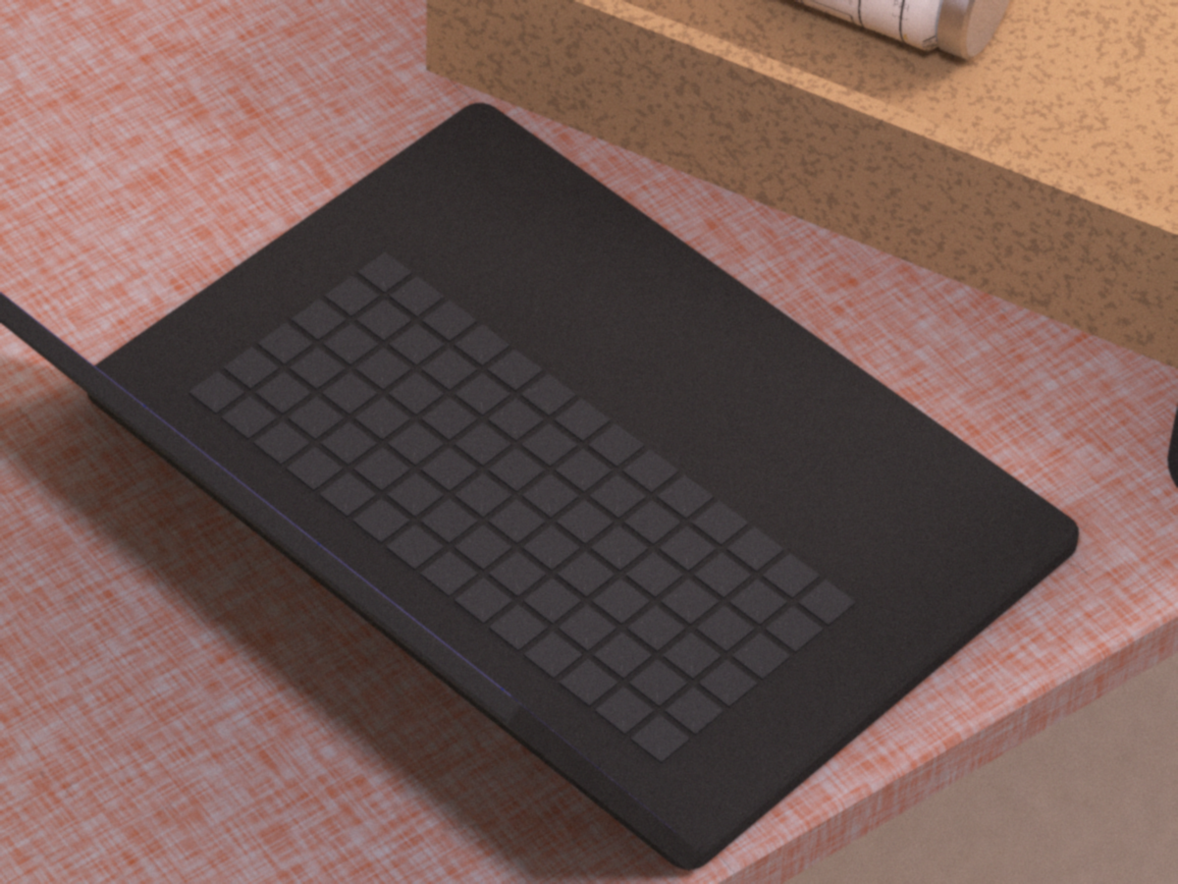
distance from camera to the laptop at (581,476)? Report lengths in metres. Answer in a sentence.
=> Along the camera's viewing axis, the laptop at (581,476) is 1.83 metres out.
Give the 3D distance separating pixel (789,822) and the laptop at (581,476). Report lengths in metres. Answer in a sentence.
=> As the crow flies, pixel (789,822) to the laptop at (581,476) is 0.18 metres.
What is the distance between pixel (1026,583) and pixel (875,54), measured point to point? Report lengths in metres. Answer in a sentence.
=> The segment joining pixel (1026,583) and pixel (875,54) has a length of 0.31 metres.
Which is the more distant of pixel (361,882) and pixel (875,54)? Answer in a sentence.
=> Between pixel (361,882) and pixel (875,54), the greater distance from the camera belongs to pixel (875,54).
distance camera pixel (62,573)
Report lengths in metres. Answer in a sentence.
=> The camera is separated from pixel (62,573) by 1.80 metres.
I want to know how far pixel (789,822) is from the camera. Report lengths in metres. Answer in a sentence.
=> The estimated depth of pixel (789,822) from the camera is 1.73 metres.
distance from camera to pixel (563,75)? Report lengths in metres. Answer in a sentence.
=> Seen from the camera, pixel (563,75) lies at a depth of 1.95 metres.
